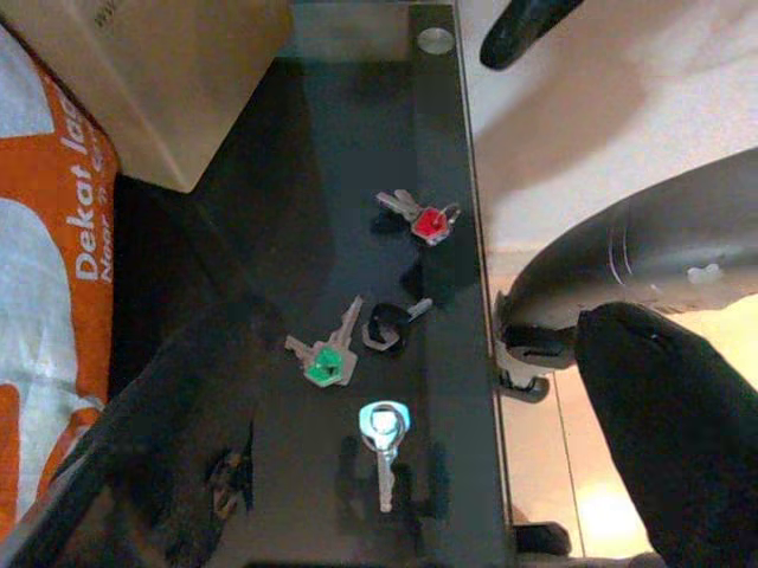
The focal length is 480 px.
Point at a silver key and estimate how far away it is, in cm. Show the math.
Position in the image: (385, 419)
Edges: (384, 401), (384, 511)
Size in pixels = 511 - 401 = 110 px
True size: about 5.6 cm
Distance from the camera = focal length * true size / size in pixels = 480 * 5.6 / 110 = 24.4 cm
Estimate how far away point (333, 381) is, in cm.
26.5
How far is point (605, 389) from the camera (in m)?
0.09
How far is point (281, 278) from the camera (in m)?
0.29
